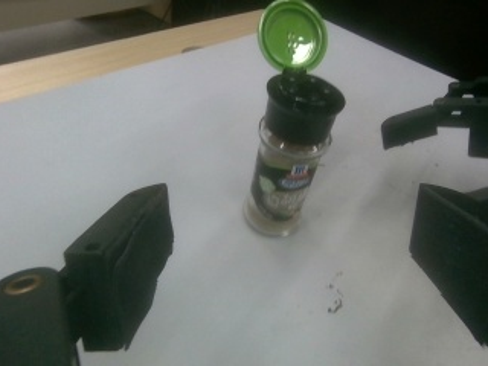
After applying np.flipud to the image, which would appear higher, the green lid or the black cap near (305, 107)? the black cap
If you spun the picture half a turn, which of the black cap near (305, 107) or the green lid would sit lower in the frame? the green lid
